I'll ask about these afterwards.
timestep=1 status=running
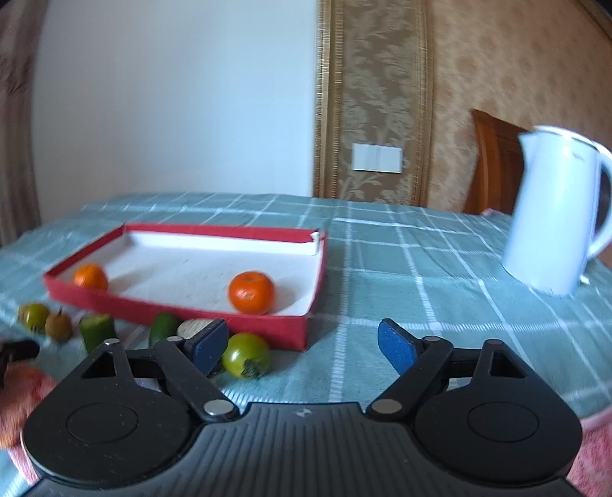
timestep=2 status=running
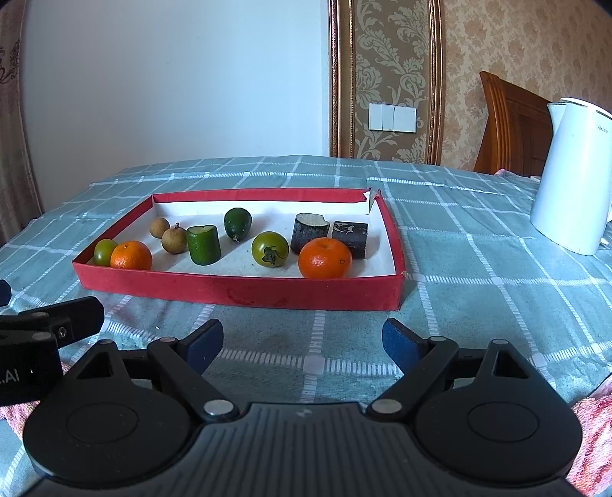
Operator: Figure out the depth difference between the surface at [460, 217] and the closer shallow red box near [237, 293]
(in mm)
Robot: 166
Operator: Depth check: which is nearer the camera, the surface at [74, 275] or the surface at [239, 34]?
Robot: surface at [74, 275]
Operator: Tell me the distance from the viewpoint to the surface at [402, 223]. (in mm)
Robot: 358
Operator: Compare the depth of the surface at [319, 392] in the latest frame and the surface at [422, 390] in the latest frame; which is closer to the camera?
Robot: surface at [422, 390] in the latest frame
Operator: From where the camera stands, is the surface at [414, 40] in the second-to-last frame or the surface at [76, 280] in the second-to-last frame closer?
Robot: surface at [76, 280] in the second-to-last frame
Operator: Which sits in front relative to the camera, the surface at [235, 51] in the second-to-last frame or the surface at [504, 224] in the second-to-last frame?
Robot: surface at [504, 224] in the second-to-last frame
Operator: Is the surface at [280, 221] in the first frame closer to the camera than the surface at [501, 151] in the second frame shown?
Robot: yes
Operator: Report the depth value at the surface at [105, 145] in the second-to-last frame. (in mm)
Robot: 847
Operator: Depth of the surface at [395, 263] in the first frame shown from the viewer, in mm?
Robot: 378
